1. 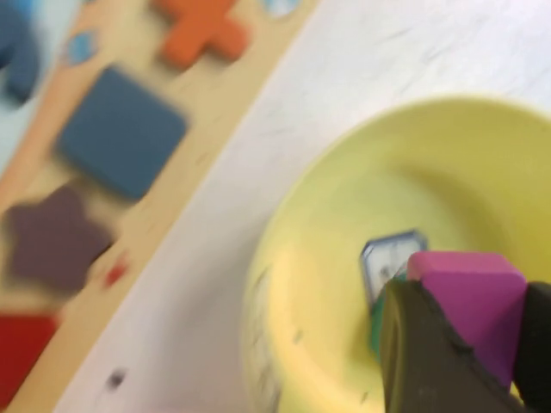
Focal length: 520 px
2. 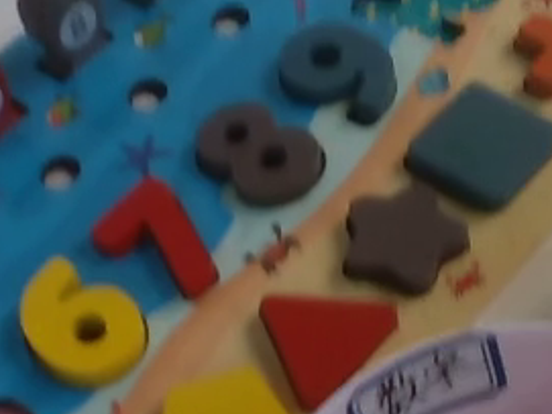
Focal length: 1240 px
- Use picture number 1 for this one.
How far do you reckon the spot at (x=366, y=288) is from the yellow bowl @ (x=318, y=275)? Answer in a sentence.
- A straight line from the spot at (x=366, y=288) to the yellow bowl @ (x=318, y=275) would be 1.8 cm long.
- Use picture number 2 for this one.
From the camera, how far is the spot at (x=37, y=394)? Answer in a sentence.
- The distance from the camera to the spot at (x=37, y=394) is 32.2 cm.
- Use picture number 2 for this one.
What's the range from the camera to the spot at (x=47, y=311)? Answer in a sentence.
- In camera coordinates, the spot at (x=47, y=311) has a depth of 33.1 cm.
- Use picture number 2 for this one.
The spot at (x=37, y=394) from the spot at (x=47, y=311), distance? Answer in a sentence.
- The distance from the spot at (x=37, y=394) to the spot at (x=47, y=311) is 2.3 cm.
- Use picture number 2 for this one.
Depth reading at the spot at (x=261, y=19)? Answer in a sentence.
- In camera coordinates, the spot at (x=261, y=19) has a depth of 39.0 cm.
